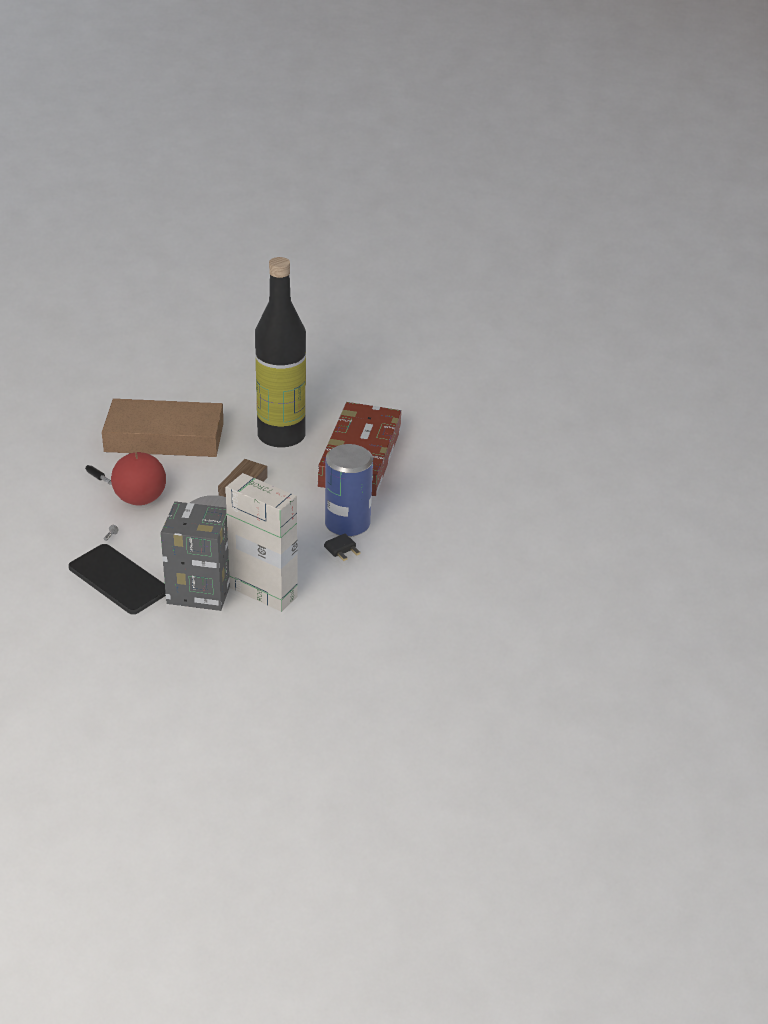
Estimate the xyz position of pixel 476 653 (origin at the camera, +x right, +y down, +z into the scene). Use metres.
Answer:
(0.120, 0.184, 1.707)

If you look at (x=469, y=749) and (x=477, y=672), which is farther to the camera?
(x=477, y=672)

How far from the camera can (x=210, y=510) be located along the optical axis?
5.641 ft

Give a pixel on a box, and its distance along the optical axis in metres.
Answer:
(262, 541), 1.697 metres

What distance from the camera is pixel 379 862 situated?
144.5 cm

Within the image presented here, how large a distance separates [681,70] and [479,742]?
7.989 ft

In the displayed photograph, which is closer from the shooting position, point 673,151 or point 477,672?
point 477,672

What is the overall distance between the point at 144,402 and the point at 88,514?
0.803 feet

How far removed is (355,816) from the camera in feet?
4.897

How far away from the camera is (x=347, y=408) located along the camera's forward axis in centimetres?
206.9

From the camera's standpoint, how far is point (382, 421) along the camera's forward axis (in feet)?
6.708

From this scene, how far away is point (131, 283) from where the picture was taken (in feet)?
7.996

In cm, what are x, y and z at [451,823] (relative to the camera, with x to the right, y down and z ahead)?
(7.7, 35.3, 149.0)

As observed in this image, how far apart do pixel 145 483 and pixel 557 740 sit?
0.696 meters

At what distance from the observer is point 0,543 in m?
1.842

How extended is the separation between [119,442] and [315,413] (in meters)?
0.321

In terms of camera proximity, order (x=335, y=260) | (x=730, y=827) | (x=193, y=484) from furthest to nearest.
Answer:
1. (x=335, y=260)
2. (x=193, y=484)
3. (x=730, y=827)

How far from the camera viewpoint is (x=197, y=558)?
1698 mm
